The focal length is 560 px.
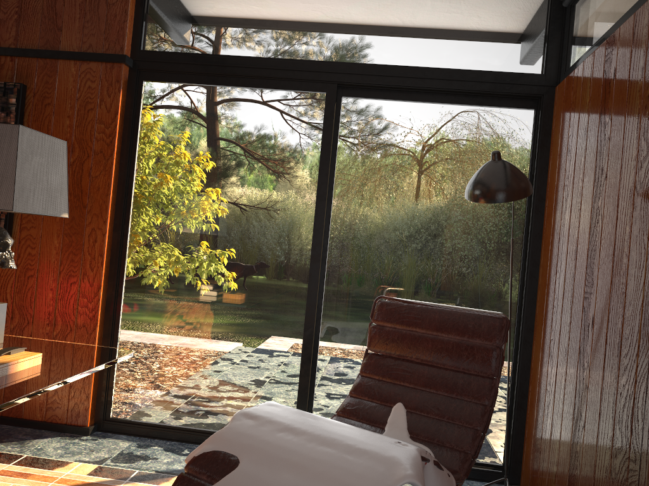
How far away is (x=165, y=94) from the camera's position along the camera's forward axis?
9.76 ft

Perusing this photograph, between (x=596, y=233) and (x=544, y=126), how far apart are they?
881mm

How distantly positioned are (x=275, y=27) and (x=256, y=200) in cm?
91

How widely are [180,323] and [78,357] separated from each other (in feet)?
3.63

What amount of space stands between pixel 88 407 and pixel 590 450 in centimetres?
234

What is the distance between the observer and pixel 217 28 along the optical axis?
116 inches

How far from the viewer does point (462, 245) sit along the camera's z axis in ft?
9.36

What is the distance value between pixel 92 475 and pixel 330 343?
1.24 metres

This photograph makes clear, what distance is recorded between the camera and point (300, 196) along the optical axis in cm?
290

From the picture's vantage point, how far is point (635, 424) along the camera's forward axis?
1.64m

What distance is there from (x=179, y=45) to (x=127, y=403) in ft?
6.28

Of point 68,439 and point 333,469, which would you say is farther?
point 68,439

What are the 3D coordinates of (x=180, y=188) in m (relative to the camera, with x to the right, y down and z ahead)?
(-0.76, -0.29, 2.96)

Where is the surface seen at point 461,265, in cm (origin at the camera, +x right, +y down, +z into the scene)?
(70, 11, 285)

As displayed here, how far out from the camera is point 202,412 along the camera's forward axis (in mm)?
2920

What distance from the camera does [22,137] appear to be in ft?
5.85

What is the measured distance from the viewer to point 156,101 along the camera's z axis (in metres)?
2.98

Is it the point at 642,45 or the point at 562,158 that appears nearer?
the point at 642,45

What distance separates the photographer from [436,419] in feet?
6.82

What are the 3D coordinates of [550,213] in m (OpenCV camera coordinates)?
(1.07, -0.14, 2.66)

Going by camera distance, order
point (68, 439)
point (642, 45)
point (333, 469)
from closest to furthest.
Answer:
point (333, 469)
point (642, 45)
point (68, 439)

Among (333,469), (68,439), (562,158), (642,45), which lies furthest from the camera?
(68,439)
